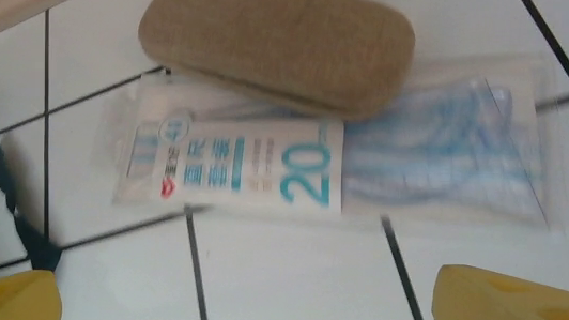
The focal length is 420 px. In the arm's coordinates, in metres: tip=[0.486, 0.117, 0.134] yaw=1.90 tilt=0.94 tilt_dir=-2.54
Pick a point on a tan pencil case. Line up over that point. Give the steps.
Tan pencil case: at (313, 50)
Going straight down, the gripper lands at: (336, 308)
Gap right in the image ≈ 0.009 m (measured in the arm's xy plane; from this camera angle, the point appears left of the landing spot)
Gap up in the image ≈ 0.111 m
Image right, in the arm's axes = (cos(yaw), sin(yaw)) = (cos(1.90), sin(1.90)) = (-0.323, 0.946)
Image up, in the arm's axes = (-sin(yaw), cos(yaw)) = (-0.946, -0.323)
Move = gap right × image right + gap up × image up = 0.009 × (-0.323, 0.946) + 0.111 × (-0.946, -0.323) = (-0.108, -0.027) m
Target = tip + move = (0.486, 0.117) + (-0.108, -0.027) = (0.378, 0.090) m
Distance to move = √((-0.108)² + (-0.027)²) = 0.111 m
Lined up to begin with (within 0.02 m)? 0.111 ≥ 0.02, so no
